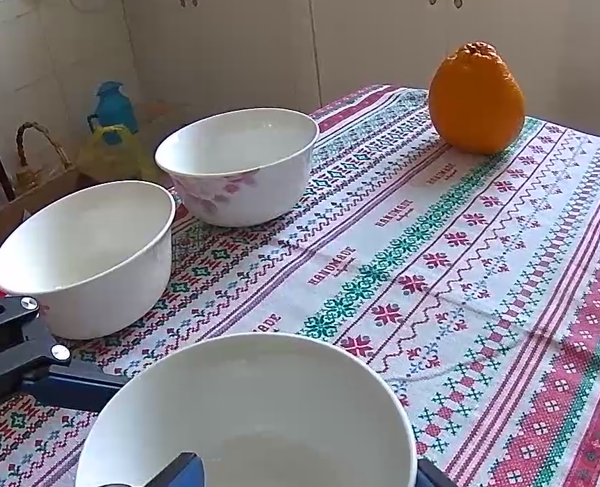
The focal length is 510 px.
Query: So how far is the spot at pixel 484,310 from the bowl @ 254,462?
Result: A string stretched from the spot at pixel 484,310 to the bowl @ 254,462 would measure 0.153 meters.
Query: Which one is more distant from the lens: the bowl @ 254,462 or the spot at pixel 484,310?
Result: Of the bowl @ 254,462 and the spot at pixel 484,310, the one with the larger depth is the spot at pixel 484,310.
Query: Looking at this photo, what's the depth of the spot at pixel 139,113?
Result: Relative to the camera, the spot at pixel 139,113 sits at a depth of 1.778 meters.
